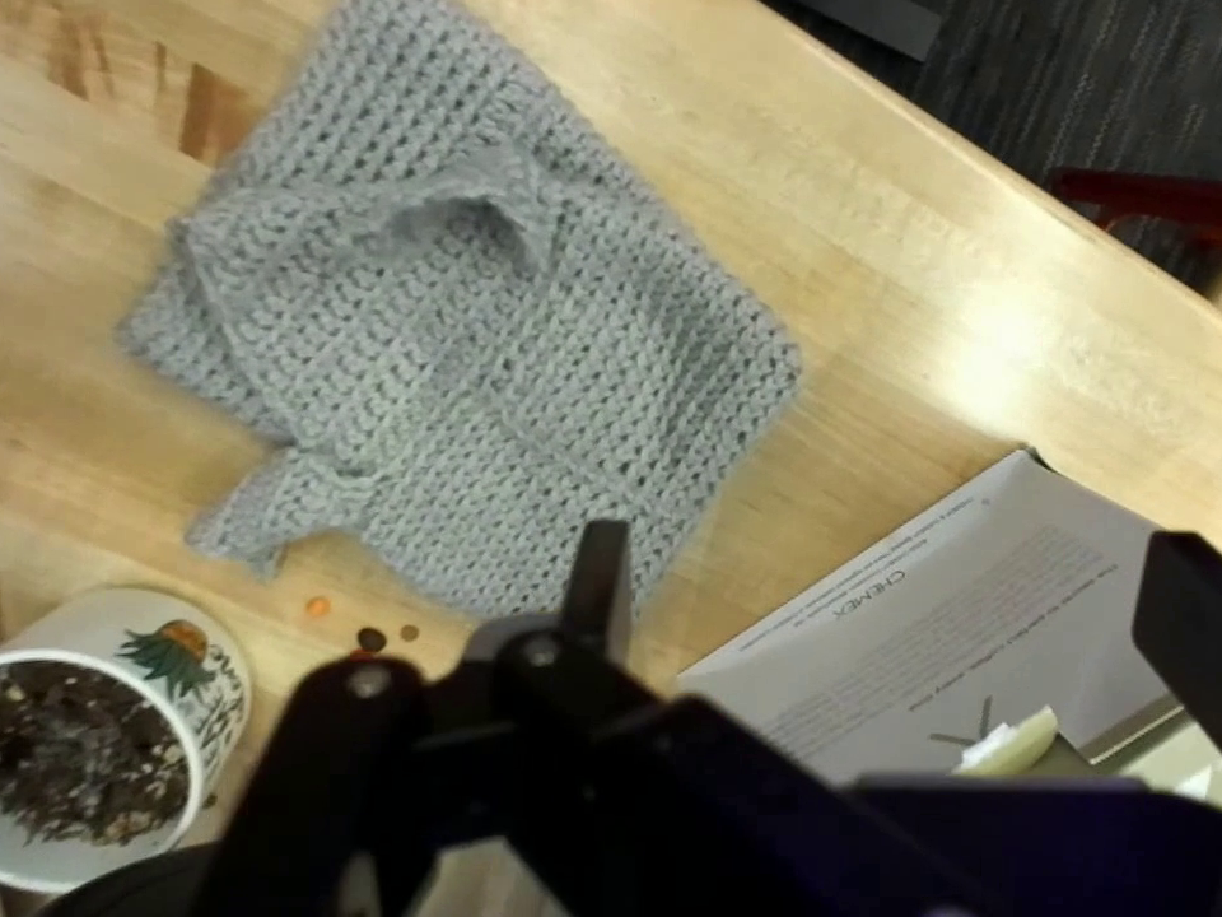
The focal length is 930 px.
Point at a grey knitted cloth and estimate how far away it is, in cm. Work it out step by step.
Location: (442, 301)
Edge pixels: (211, 187), (677, 546)
Size in the image = √((677 − 211)² + (546 − 187)²) = 588 px
True size ≈ 18.0 cm
Distance from the camera = focal length × true size ÷ size in the image = 930 × 18.0 ÷ 588 = 28.5 cm
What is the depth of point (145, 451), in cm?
31.2
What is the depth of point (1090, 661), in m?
0.234
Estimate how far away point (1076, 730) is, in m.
0.215
